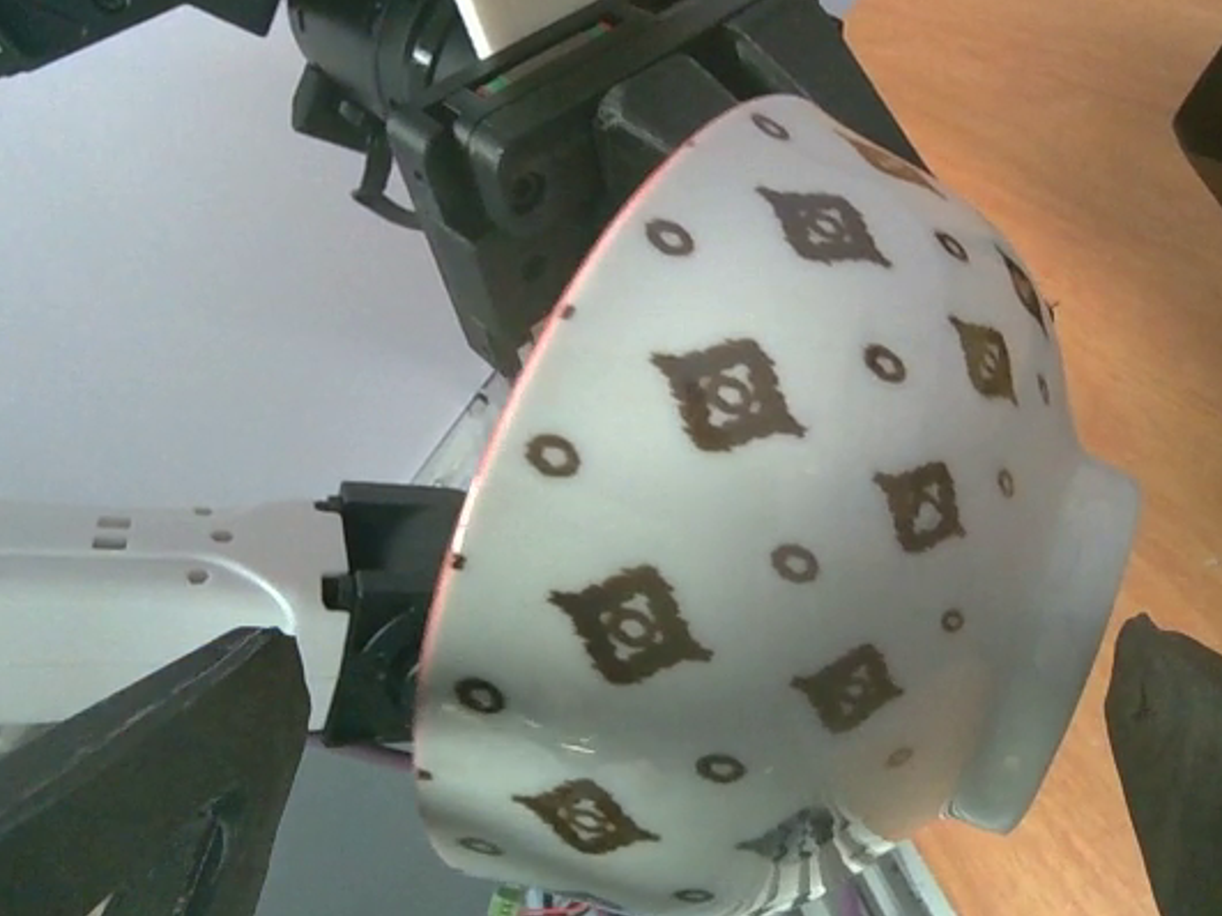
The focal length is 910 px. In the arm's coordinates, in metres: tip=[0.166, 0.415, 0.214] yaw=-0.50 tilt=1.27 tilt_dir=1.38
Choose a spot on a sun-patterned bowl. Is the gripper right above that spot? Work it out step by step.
Sun-patterned bowl: at (772, 604)
Where the gripper would land: (708, 682)
Gap right in the picture ≈ 0.017 m
Gap up in the picture ≈ 0.000 m
Picture right, in the arm's axes = (cos(yaw), sin(yaw)) = (cos(-0.50), sin(-0.50)) = (0.878, -0.479)
Picture up, in the arm's axes = (-sin(yaw), cos(yaw)) = (0.479, 0.878)
Move = gap right · picture right + gap up · picture up = 0.017 · (0.878, -0.479) + 0.000 · (0.479, 0.878) = (0.015, -0.008) m
New position = tip + move = (0.166, 0.415) + (0.015, -0.008) = (0.181, 0.407) m
Distance to move = √(0.015² + (-0.008)²) = 0.017 m
Lined up (within 0.02 m)? 0.017 < 0.02, so yes
